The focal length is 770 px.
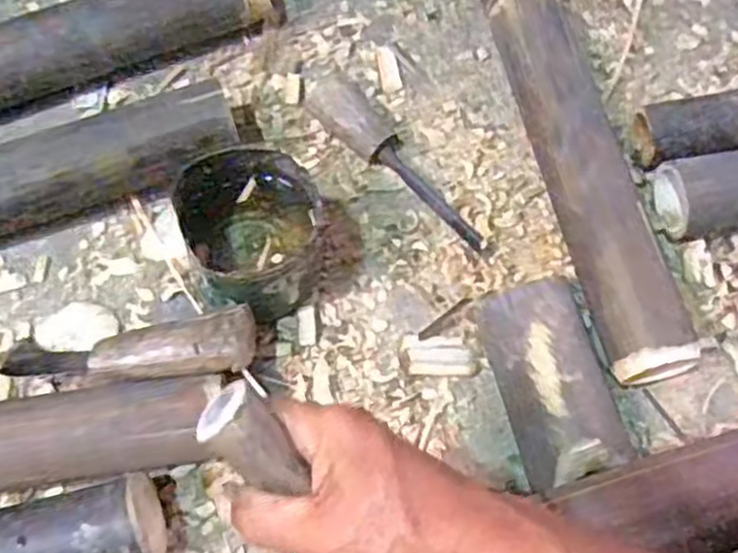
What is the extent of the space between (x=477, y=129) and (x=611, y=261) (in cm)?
18.3

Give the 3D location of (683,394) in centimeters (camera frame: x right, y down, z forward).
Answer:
(24.2, 9.1, 59.6)

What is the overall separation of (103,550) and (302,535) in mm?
231

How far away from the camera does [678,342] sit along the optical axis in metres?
0.55

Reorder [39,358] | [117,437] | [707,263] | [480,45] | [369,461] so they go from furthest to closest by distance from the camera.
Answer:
[480,45], [707,263], [39,358], [117,437], [369,461]

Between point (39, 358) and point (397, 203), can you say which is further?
point (397, 203)

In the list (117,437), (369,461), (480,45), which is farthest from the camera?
(480,45)

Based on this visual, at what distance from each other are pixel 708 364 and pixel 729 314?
45 millimetres

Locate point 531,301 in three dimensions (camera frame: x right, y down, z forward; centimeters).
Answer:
(11.9, 1.8, 56.5)

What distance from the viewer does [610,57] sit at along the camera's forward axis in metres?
0.71

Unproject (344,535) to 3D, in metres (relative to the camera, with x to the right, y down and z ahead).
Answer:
(-0.011, 0.113, 0.339)

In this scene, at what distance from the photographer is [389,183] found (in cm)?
65.5

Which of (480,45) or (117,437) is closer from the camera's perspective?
(117,437)

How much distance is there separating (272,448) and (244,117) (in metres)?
0.40

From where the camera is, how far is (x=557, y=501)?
495mm

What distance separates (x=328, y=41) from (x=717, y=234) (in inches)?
14.86

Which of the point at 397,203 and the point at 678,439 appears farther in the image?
the point at 397,203

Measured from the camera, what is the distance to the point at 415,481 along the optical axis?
1.132 feet

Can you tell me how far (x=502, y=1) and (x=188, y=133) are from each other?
0.940ft

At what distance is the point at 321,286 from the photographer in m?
0.63

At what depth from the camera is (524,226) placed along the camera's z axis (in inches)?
25.40

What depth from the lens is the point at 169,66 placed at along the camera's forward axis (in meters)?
0.70

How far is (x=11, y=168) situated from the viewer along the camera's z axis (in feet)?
1.85
